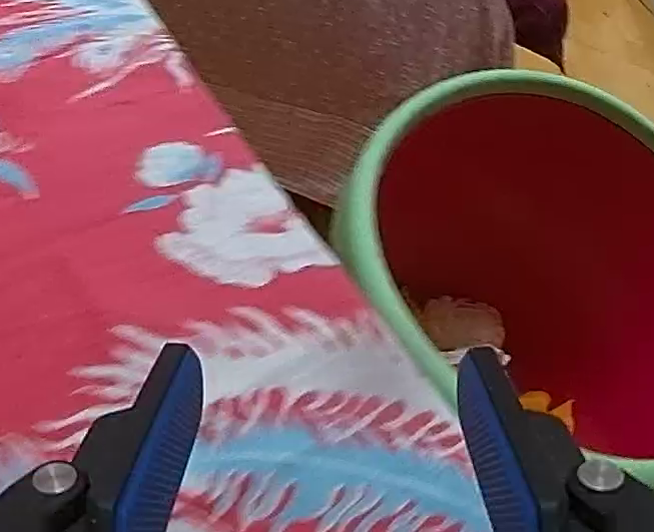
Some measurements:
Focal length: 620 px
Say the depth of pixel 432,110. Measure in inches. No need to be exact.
roughly 13 in
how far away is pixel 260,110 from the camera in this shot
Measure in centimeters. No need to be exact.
roughly 67 cm
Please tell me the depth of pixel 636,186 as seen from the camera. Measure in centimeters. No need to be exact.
roughly 36 cm
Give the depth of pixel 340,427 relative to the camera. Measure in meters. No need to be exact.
roughly 0.19 m
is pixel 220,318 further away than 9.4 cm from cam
yes
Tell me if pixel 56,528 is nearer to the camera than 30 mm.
no
